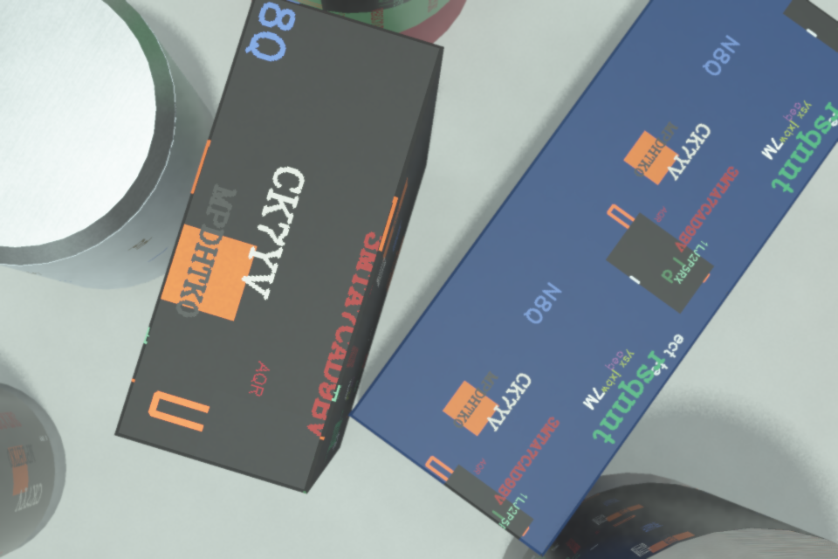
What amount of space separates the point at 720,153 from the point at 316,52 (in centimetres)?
12.5

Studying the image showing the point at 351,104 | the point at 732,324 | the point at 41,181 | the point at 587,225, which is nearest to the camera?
the point at 351,104

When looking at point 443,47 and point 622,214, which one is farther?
point 622,214

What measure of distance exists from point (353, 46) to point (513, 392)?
0.11 m

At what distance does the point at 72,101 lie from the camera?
33.5cm

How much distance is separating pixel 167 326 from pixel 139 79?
0.08 m

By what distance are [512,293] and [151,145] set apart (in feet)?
0.32

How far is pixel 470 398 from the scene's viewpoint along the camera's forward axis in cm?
35.2

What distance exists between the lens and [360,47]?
280 mm

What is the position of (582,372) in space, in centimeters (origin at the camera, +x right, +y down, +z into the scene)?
(4.1, 2.3, 35.3)

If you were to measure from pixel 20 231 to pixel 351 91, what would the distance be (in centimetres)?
10.0

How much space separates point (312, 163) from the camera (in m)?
0.28

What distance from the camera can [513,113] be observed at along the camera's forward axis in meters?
0.45

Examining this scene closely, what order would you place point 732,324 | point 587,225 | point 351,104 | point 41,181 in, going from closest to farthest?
1. point 351,104
2. point 41,181
3. point 587,225
4. point 732,324

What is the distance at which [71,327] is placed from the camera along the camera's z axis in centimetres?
44.1

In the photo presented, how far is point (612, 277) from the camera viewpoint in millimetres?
355

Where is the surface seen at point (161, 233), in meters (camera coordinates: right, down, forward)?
(-0.070, -0.012, 0.380)

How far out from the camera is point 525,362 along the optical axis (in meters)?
0.35

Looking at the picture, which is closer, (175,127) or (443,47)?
(443,47)

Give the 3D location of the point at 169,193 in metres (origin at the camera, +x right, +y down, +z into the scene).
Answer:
(-0.063, -0.022, 0.357)

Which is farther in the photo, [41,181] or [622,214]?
[622,214]

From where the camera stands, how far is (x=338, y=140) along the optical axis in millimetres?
279

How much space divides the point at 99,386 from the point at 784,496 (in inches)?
8.57
